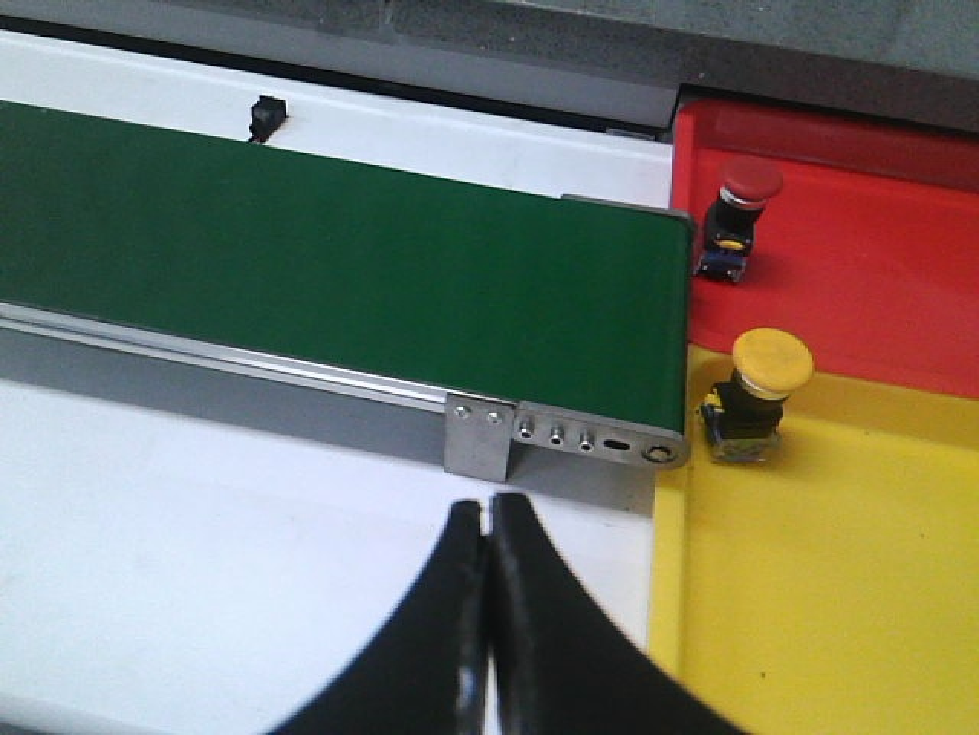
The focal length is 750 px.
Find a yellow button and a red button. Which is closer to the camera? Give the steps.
Yellow button: at (773, 360), depth ≈ 35.9 cm
Red button: at (750, 176), depth ≈ 44.7 cm
Comparison: 35.9 < 44.7
Closer: yellow button
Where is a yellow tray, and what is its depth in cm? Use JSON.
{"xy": [817, 570], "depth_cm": 37.3}
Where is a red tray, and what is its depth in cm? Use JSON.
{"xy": [865, 259], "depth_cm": 51.8}
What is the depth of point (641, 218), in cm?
43.2
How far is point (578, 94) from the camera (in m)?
0.590
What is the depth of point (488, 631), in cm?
9.1
